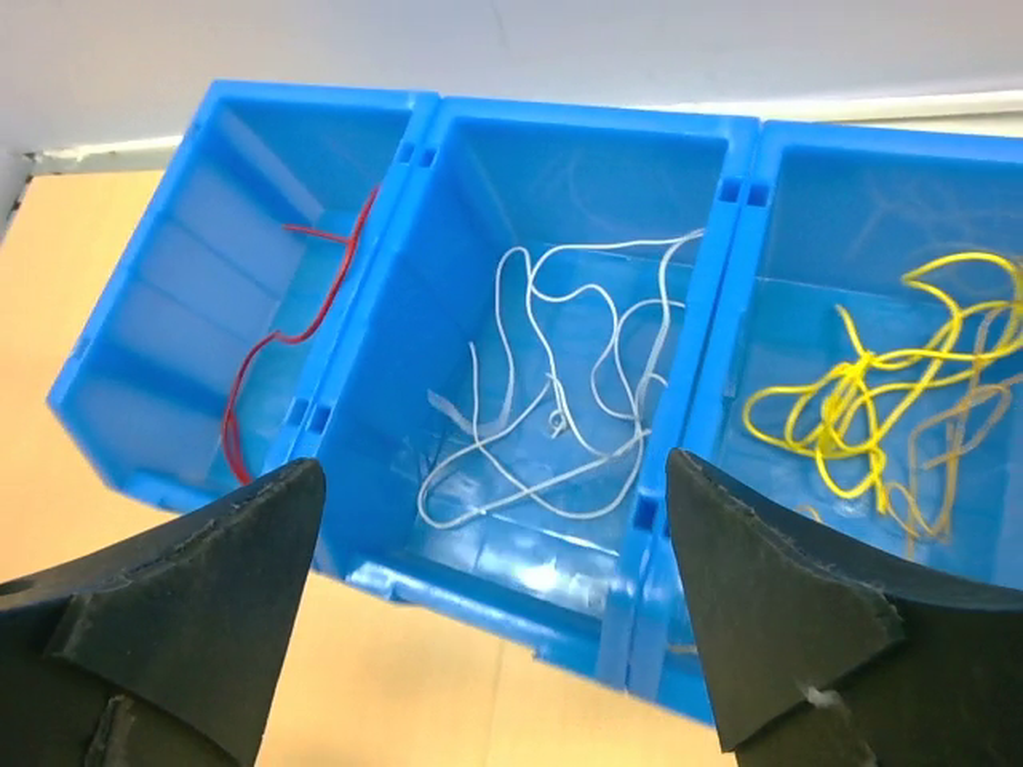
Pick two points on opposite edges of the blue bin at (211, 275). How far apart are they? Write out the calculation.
Real span ≈ 25.1 cm
Edges: (136, 496), (349, 90)
Span in pixels = sqrt((349 - 136)^2 + (496 - 90)^2) = 458 px
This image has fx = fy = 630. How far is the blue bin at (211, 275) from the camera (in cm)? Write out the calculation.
Depth = focal length * real span / span in pixels = 630 * 25.1 / 458 = 34.5 cm
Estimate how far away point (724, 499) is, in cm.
10.9
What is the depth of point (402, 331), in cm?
30.6
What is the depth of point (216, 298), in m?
0.386
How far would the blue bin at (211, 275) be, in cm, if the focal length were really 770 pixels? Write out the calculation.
Depth = focal length * real span / span in pixels = 770 * 25.1 / 458 = 42.2 cm
